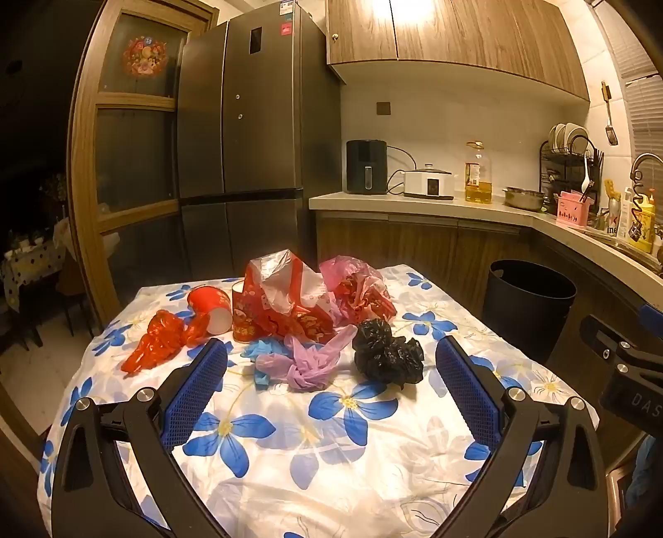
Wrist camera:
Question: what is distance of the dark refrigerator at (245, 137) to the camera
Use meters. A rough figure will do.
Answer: 0.93 meters

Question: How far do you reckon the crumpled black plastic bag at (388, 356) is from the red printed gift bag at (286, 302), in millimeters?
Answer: 140 millimeters

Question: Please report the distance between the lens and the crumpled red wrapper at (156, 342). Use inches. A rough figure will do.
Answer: 11 inches

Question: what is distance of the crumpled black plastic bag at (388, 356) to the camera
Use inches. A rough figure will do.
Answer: 11 inches

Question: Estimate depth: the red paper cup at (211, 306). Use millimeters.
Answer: 372 millimeters

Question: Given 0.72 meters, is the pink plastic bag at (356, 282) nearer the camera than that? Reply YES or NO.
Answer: YES

